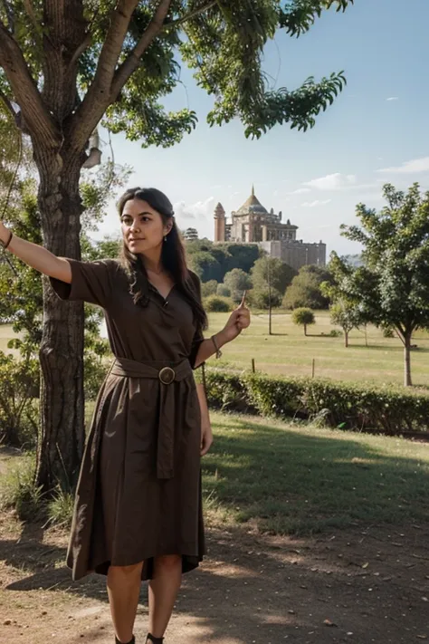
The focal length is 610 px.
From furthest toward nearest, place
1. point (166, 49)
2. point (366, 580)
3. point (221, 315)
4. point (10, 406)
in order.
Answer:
point (221, 315) → point (10, 406) → point (166, 49) → point (366, 580)

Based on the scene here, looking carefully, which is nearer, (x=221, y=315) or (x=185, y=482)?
(x=185, y=482)

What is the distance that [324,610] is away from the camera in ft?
10.5

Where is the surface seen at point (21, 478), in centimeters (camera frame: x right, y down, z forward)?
(-165, 134, 516)

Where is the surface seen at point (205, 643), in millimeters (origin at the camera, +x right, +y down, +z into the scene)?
(-39, 1450, 2732)

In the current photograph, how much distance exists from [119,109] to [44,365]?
3538 millimetres

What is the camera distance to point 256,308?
159 feet

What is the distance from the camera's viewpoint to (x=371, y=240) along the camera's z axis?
861 inches

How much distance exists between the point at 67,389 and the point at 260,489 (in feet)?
6.50

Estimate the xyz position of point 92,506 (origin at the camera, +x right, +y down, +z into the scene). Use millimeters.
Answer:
(-468, 710, 2330)

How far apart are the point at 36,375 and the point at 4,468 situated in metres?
1.57

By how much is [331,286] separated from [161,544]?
20.2 metres

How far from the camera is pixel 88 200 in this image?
8336mm

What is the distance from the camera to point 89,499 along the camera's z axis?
91.7 inches

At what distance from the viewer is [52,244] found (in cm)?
491

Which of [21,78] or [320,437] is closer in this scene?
[21,78]

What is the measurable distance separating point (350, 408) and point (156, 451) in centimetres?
1116

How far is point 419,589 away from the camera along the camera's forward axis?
3545mm

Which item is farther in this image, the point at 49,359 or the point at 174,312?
the point at 49,359

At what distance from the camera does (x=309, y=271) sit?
54.6 metres

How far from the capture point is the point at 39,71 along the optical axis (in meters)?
5.50

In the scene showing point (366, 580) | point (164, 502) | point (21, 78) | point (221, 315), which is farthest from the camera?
point (221, 315)

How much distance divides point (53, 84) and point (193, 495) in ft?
12.7
